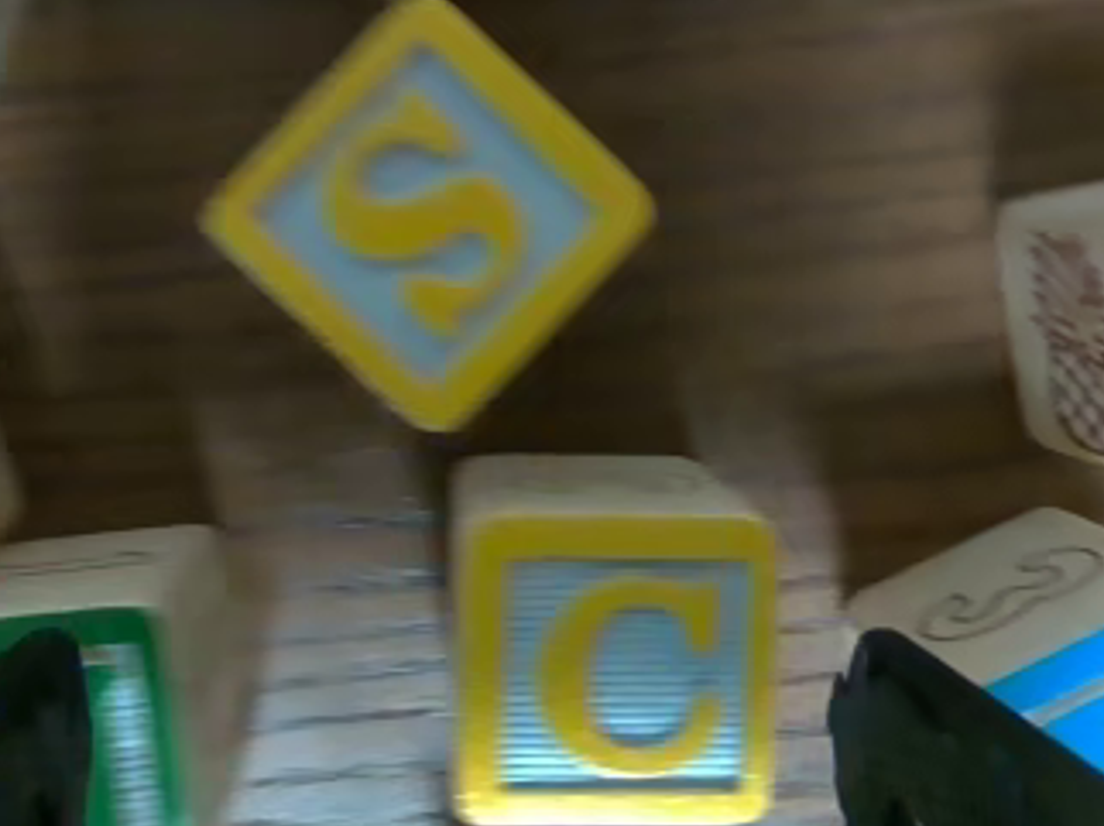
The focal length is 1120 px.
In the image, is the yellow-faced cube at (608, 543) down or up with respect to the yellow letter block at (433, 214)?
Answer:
Down.
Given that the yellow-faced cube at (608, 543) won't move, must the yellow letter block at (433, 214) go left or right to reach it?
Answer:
Right.
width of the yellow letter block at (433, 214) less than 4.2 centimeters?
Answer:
Yes.
